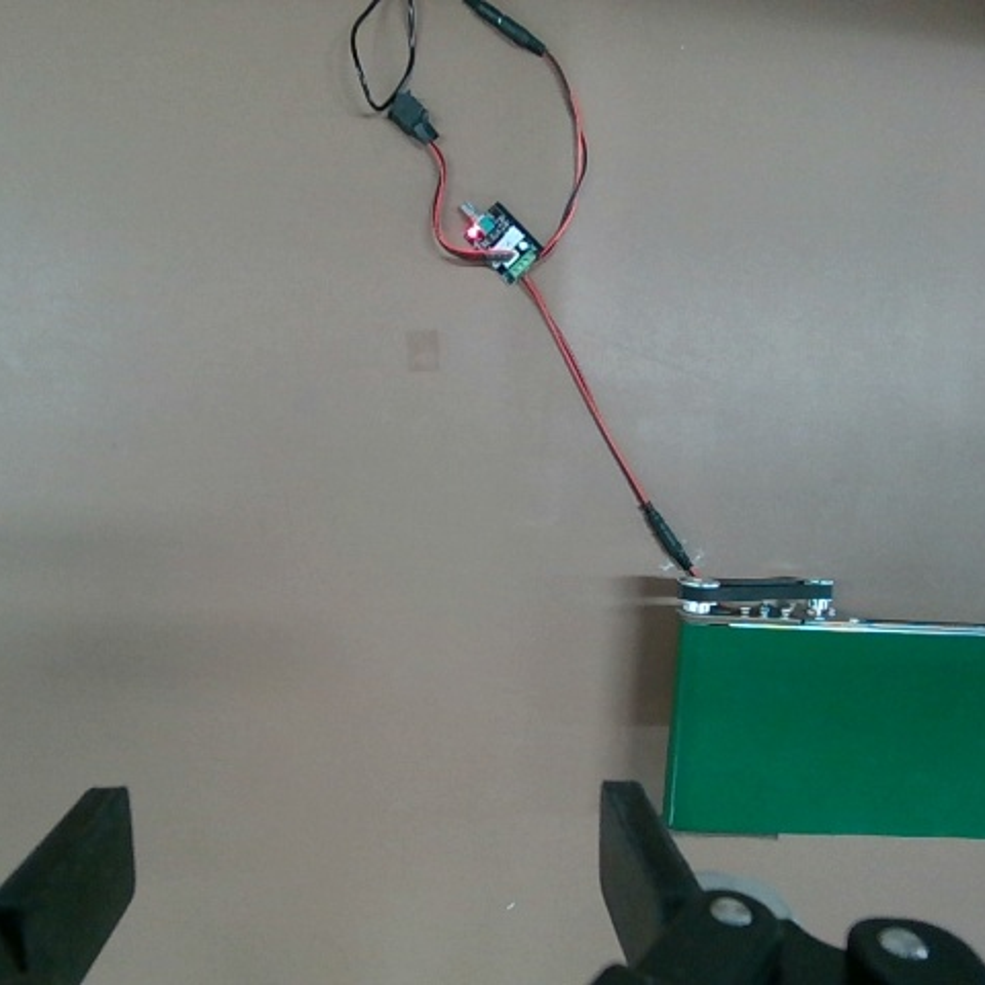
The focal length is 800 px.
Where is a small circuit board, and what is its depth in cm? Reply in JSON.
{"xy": [493, 230], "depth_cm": 56.5}
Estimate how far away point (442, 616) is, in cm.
60.3
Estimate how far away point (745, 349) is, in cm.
58.9
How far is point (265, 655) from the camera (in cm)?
60.1
